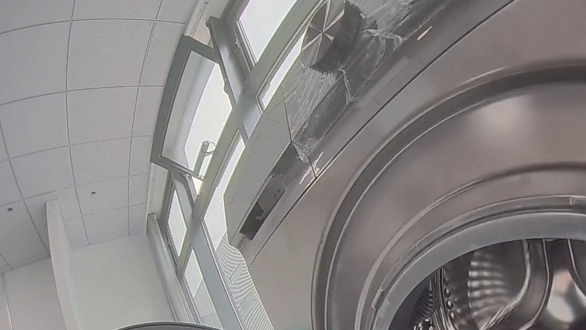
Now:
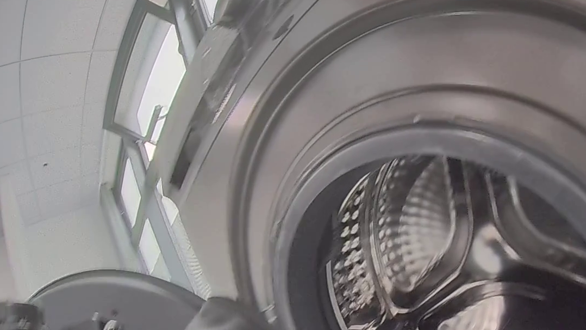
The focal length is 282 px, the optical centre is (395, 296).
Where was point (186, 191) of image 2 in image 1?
[260, 242]
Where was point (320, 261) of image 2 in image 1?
[411, 323]
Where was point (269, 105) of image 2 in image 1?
[376, 163]
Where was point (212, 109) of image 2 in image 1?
[302, 160]
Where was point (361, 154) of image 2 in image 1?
[496, 230]
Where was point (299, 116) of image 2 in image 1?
[413, 179]
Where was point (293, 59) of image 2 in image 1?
[410, 116]
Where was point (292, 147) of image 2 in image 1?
[402, 212]
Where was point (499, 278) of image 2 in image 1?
[572, 328]
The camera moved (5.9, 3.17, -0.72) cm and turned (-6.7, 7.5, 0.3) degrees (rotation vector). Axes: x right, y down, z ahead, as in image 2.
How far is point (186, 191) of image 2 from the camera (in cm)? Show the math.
In image 1: (260, 242)
Lens distortion: too large to triangulate
Depth ~ 29.2 cm
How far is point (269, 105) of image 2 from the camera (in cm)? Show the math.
In image 1: (376, 163)
Lens distortion: too large to triangulate
Depth ~ 18.1 cm
